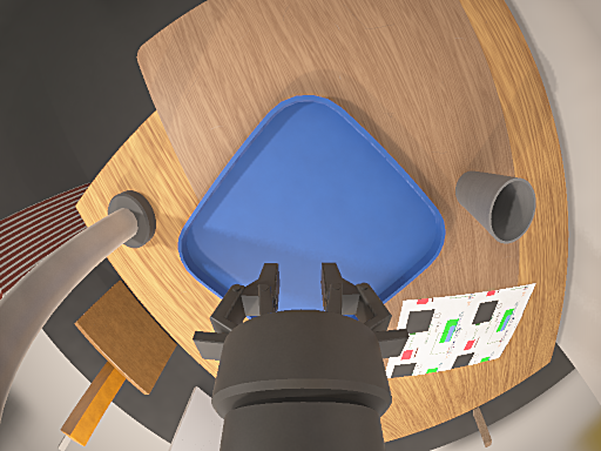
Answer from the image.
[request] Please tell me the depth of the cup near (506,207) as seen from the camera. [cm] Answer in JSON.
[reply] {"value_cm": 24.8}
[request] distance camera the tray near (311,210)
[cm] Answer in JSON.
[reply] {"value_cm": 32.1}
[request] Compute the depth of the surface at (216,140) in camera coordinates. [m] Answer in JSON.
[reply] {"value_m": 0.299}
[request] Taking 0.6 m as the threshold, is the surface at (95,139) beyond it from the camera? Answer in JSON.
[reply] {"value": true}
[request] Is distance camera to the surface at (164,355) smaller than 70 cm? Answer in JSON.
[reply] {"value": false}
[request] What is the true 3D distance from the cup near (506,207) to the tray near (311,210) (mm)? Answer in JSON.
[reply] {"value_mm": 253}
